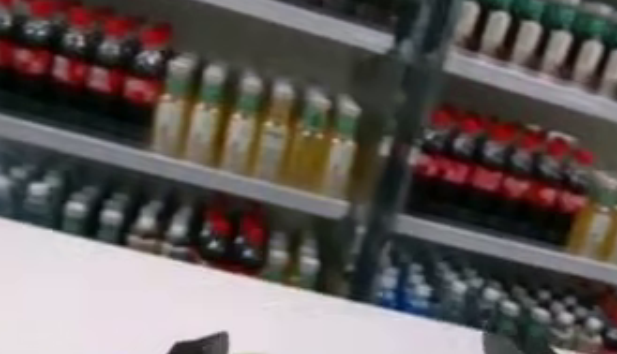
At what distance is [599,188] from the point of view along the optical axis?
1.39m

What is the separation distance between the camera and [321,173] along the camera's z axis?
1.32 metres

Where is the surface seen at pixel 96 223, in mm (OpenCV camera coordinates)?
(-449, 100, 1322)

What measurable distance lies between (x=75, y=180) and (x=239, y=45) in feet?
1.65

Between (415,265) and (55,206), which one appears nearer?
(55,206)

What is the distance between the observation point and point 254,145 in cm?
130.4

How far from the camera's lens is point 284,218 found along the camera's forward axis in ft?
4.98

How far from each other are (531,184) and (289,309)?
0.97 meters

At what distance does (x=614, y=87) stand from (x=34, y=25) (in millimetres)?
1229

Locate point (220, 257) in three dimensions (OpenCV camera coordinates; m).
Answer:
(-0.186, 0.172, 1.318)

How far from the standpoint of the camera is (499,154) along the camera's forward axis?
4.462ft

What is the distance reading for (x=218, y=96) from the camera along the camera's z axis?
128.4 cm

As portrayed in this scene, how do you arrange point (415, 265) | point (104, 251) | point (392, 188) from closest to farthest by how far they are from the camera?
point (104, 251)
point (392, 188)
point (415, 265)

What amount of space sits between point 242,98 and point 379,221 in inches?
14.88

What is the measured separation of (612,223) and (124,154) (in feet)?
3.55

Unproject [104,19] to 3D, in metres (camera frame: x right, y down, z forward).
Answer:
(-0.431, -0.332, 1.326)

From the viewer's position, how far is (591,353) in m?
1.42

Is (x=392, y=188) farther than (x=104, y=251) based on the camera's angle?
Yes

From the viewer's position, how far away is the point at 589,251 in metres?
1.40

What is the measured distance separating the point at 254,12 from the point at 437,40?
363 mm

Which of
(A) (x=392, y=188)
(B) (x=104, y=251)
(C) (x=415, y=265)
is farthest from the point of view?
(C) (x=415, y=265)

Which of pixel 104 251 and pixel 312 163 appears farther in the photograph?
pixel 312 163

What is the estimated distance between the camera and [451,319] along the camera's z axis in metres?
1.39
